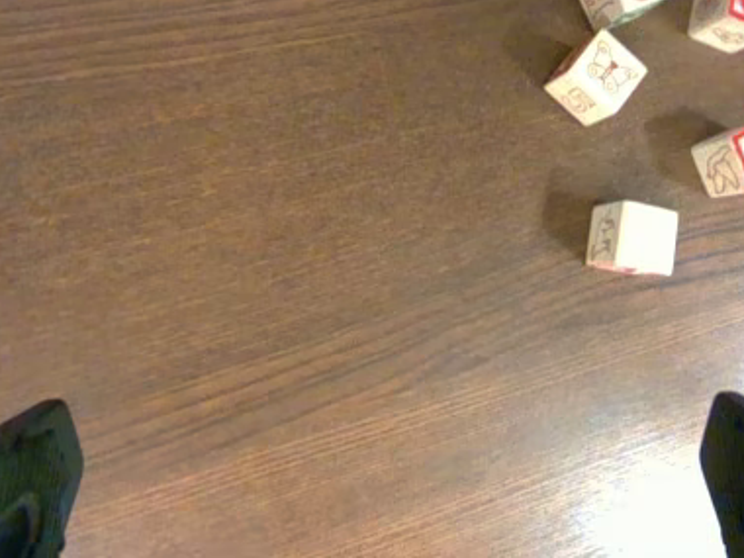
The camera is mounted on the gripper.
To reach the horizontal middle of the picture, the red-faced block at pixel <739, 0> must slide left.
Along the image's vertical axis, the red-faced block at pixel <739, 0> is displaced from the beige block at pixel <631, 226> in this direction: up.
